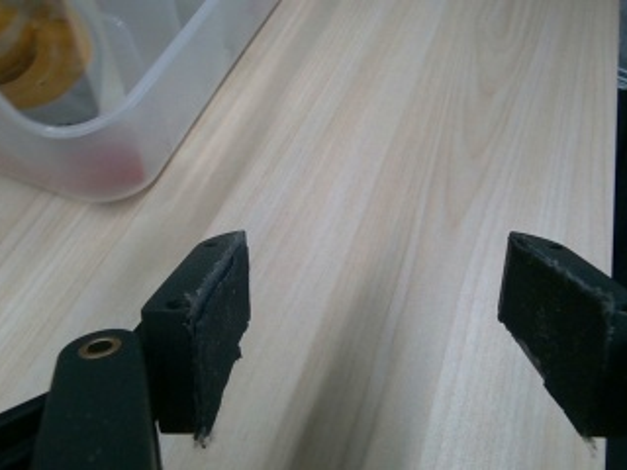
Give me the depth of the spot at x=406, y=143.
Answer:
Its depth is about 19.7 cm.
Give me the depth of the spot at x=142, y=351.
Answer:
Its depth is about 6.7 cm.
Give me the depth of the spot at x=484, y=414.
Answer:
Its depth is about 14.2 cm.
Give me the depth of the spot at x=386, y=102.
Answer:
Its depth is about 20.9 cm.
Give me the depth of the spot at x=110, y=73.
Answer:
Its depth is about 13.2 cm.
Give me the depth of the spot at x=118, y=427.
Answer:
Its depth is about 5.2 cm.
